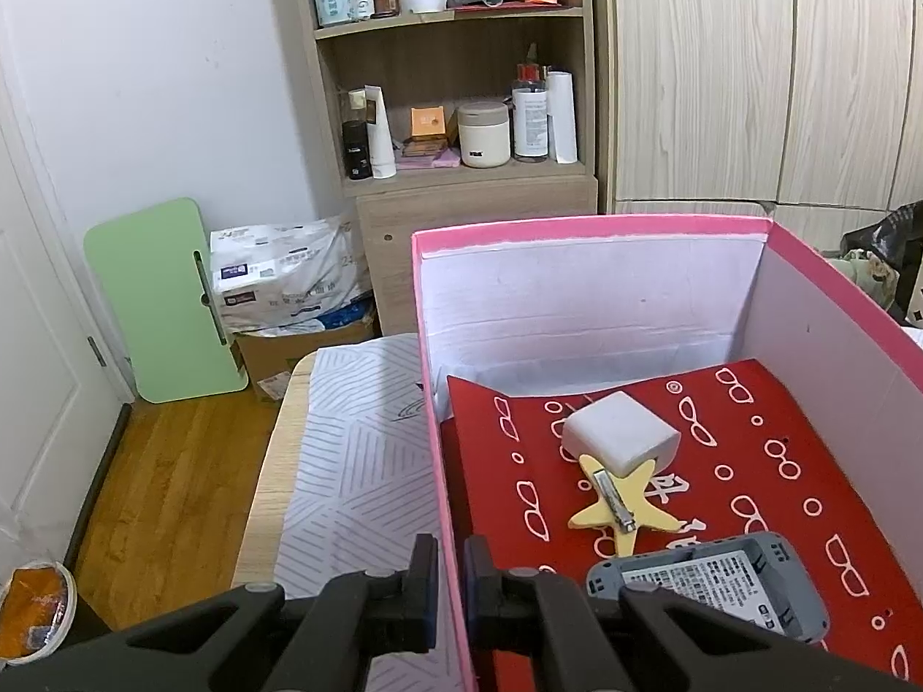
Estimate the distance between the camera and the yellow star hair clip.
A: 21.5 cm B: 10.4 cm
A
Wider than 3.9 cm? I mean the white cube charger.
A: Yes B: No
A
